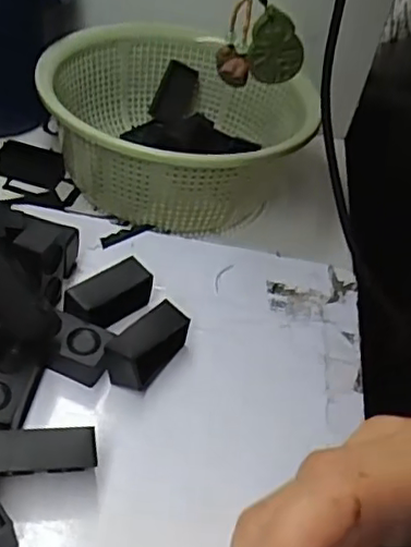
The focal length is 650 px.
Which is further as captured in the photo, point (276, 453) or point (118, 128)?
point (118, 128)

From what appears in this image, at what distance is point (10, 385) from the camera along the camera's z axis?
10.34 inches

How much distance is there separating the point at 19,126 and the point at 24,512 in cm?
33.7

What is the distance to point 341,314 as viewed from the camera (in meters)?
0.346

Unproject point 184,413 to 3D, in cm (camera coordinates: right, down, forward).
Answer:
(-0.9, 6.2, 28.7)

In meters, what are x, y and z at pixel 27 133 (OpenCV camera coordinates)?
(-0.136, -0.107, 0.503)

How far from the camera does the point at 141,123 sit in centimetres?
51.4

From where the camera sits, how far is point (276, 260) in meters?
0.368

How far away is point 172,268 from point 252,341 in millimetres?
61

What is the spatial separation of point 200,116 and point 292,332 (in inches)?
8.98

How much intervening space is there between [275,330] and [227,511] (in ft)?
0.339

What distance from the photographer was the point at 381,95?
2.462 ft

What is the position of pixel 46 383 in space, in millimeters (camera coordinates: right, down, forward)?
(-74, 51, 296)

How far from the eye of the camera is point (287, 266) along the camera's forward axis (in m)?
0.366

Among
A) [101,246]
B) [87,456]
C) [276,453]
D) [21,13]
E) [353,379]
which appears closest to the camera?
[87,456]

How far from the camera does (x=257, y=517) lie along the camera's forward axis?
0.551ft

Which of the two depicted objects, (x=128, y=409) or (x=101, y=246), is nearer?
(x=128, y=409)

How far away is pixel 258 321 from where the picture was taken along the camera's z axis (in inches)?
13.16

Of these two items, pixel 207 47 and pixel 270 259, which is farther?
pixel 207 47

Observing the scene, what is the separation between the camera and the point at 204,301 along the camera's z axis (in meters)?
0.340

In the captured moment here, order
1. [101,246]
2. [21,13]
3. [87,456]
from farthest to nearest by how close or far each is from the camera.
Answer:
[21,13], [101,246], [87,456]

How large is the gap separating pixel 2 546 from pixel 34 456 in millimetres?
34

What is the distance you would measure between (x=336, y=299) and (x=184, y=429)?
0.121 metres
